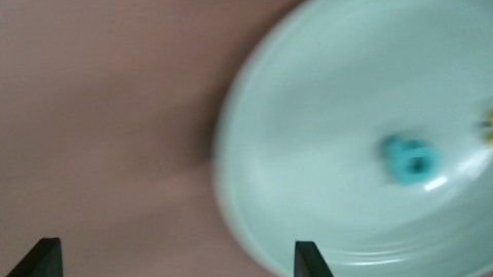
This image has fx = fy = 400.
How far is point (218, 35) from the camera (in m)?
0.200
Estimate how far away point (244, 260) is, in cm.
26.1
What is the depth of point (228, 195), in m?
0.220
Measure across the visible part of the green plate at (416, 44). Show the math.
Real span ≈ 14.9 cm
Edge pixels: (219, 122), (486, 122)
Span in pixels = 486 - 219 = 267 px
